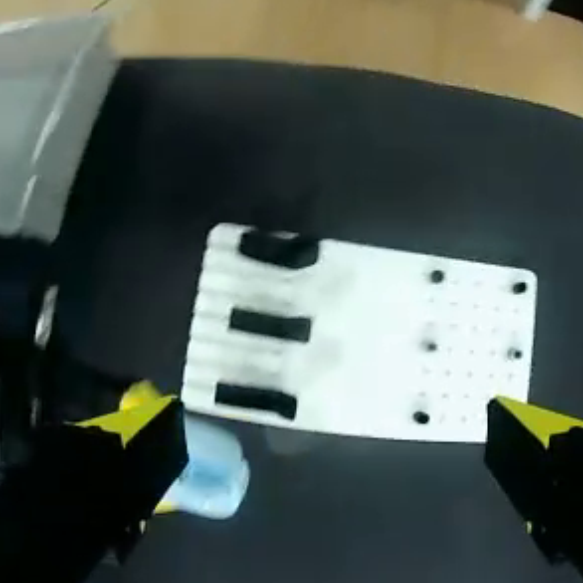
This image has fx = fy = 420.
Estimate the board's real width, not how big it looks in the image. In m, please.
0.159 meters
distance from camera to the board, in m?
0.341 meters
